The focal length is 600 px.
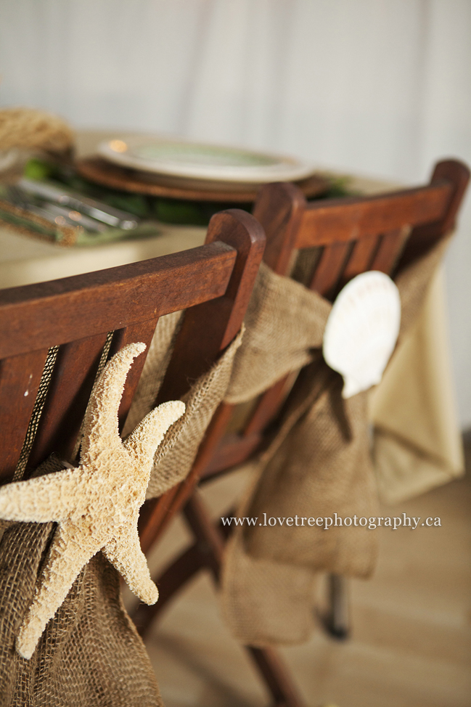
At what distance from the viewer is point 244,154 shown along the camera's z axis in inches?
40.9

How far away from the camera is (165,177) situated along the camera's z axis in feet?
2.71

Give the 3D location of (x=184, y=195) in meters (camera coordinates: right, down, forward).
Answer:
(-0.06, -0.20, 0.76)

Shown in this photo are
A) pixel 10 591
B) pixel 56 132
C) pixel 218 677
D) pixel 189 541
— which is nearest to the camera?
pixel 10 591

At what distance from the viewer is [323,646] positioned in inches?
49.8

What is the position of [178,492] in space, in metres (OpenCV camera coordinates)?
(-0.07, 0.16, 0.71)

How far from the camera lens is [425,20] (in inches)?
64.6

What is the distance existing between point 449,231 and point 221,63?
126 cm

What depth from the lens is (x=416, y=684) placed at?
3.86 ft

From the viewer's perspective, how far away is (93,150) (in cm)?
111

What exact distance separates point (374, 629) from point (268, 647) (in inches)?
15.3

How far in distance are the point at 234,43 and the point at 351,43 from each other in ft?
1.17

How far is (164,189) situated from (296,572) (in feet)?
2.14

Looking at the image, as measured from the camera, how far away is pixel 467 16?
5.30 ft

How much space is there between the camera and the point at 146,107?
199 cm

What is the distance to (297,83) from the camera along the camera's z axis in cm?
179

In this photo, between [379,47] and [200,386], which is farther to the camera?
[379,47]

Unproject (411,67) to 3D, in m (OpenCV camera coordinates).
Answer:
(0.50, -0.80, 1.70)

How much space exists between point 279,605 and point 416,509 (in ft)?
2.76

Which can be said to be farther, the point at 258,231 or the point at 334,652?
the point at 334,652

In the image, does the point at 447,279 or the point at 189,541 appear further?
the point at 447,279

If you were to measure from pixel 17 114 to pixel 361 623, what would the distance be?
120 cm

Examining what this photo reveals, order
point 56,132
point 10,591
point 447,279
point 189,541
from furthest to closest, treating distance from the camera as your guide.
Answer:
1. point 447,279
2. point 189,541
3. point 56,132
4. point 10,591
